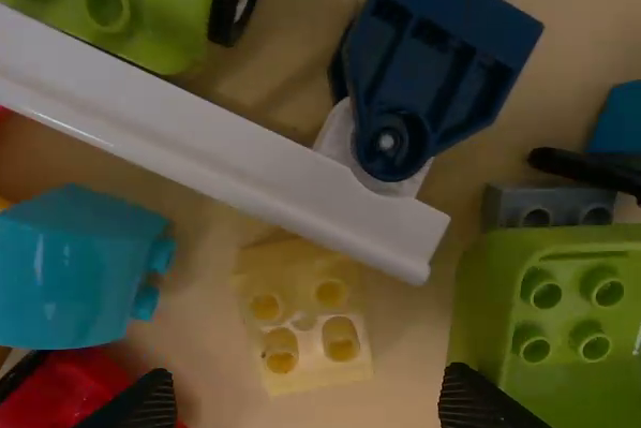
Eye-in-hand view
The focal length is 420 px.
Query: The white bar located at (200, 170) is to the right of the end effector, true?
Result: No.
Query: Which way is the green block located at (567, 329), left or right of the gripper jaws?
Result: Right.
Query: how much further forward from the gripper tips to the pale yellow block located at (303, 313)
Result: 2.6 cm.
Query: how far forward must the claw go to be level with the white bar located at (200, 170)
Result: 0.6 cm.
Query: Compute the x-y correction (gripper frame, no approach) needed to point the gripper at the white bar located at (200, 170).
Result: 2.0 cm left, then 5.0 cm up.
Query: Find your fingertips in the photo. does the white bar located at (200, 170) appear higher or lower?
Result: Higher.
